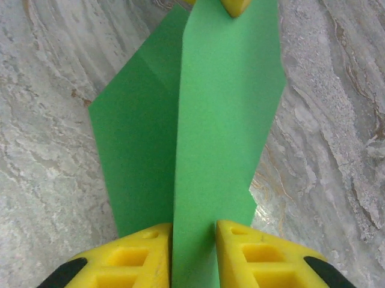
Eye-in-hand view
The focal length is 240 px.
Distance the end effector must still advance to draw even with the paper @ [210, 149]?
Looks like 18 millimetres.
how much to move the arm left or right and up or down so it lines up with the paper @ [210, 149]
Roughly 6 millimetres to the right and 28 millimetres up.
